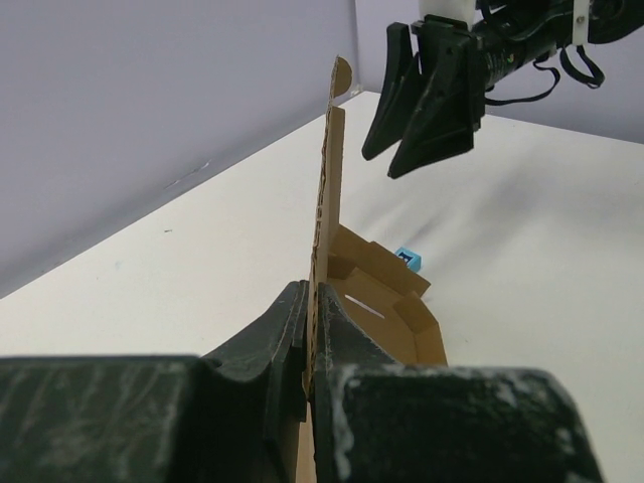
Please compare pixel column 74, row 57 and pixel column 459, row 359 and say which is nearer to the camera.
Pixel column 459, row 359.
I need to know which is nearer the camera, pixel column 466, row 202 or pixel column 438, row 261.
Pixel column 438, row 261.
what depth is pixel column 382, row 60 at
0.889m.
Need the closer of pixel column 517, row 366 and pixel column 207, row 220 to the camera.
Pixel column 517, row 366.
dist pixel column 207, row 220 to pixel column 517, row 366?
0.455m.
